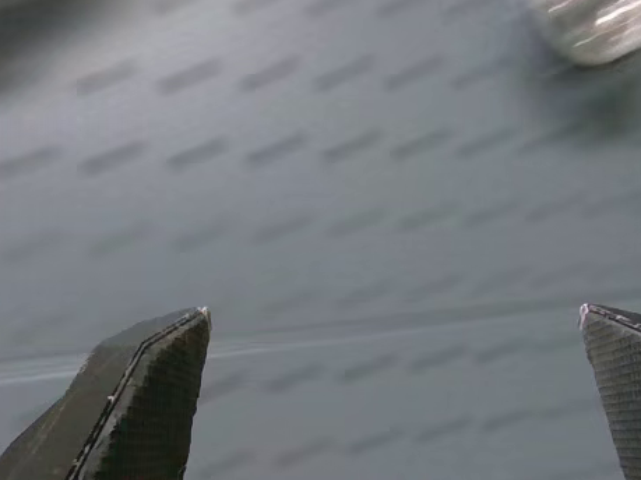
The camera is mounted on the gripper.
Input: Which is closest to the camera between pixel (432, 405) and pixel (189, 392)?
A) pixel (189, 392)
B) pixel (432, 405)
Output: A) pixel (189, 392)
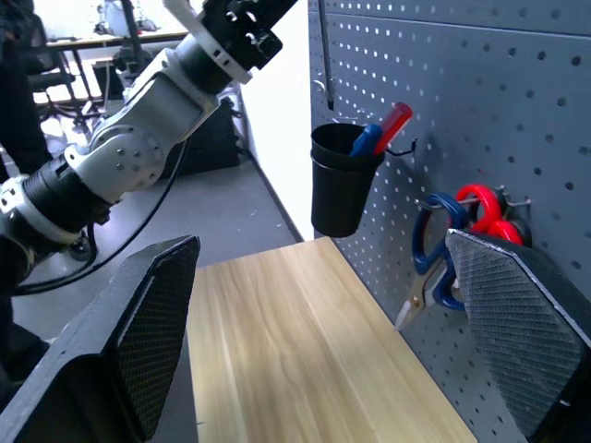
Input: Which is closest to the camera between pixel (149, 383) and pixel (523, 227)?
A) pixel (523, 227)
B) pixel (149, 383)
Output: B) pixel (149, 383)
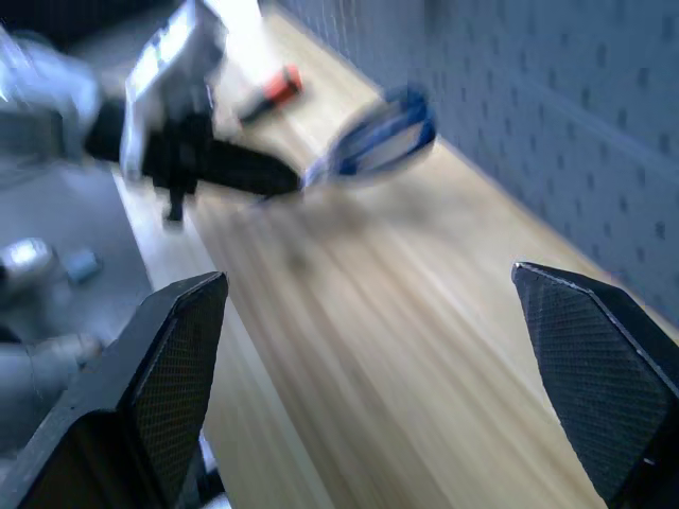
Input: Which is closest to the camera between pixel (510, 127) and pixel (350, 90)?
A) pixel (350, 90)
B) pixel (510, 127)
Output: B) pixel (510, 127)
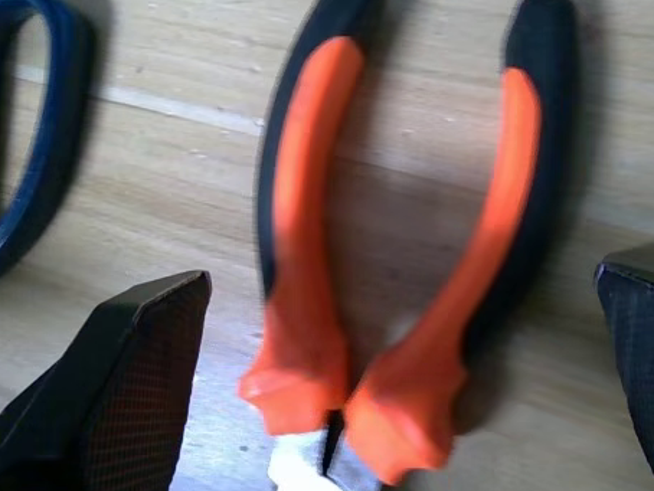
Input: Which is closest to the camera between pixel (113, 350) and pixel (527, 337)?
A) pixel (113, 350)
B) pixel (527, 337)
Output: A) pixel (113, 350)
